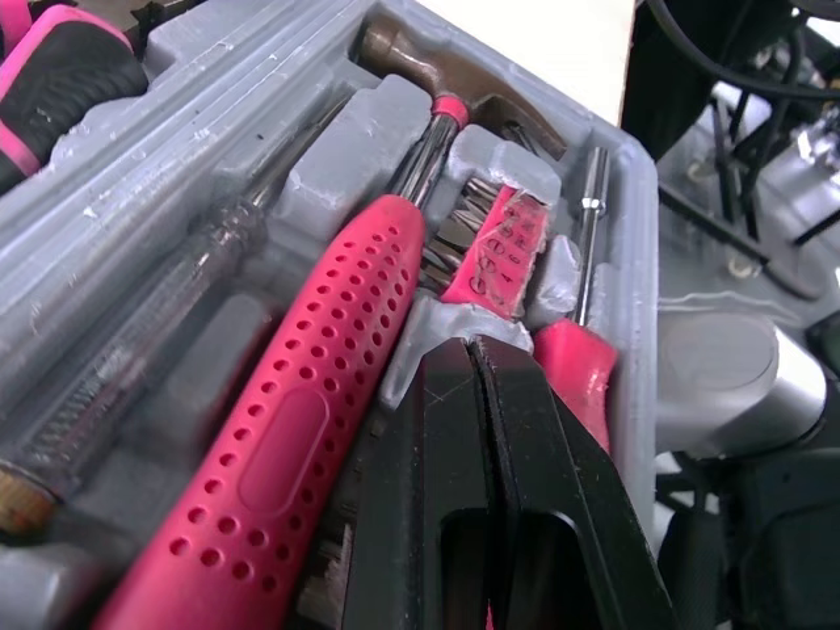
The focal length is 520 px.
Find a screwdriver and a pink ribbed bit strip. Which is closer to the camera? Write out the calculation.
Screwdriver: at (113, 369), depth: about 8.2 cm
Pink ribbed bit strip: at (500, 243), depth: about 12.9 cm
Comparison: 8.2 < 12.9
Closer: screwdriver
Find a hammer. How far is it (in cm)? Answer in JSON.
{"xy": [303, 420], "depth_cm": 8.6}
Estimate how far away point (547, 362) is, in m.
0.119
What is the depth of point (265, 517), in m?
0.076
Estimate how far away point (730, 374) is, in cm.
22.0
